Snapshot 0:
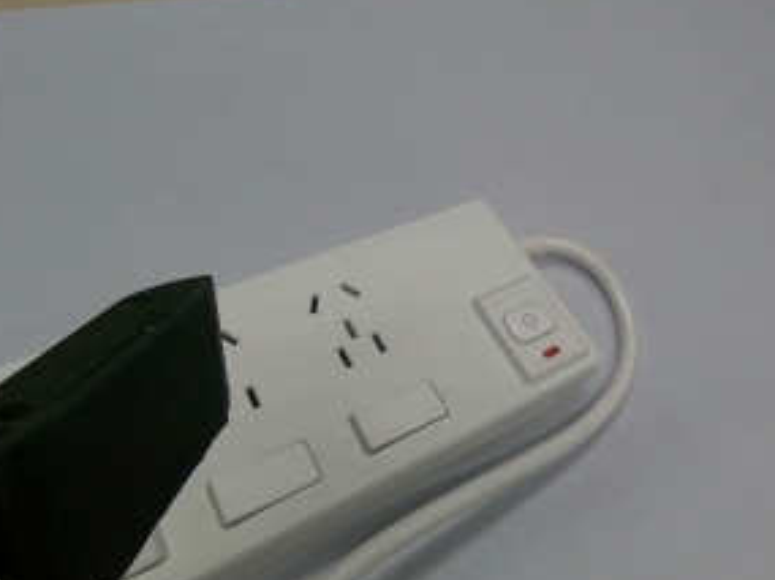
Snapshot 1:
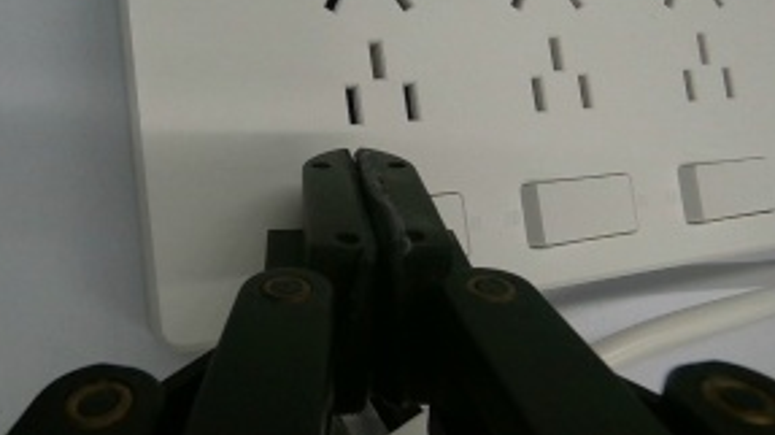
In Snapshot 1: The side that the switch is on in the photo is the right.
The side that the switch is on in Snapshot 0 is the left.
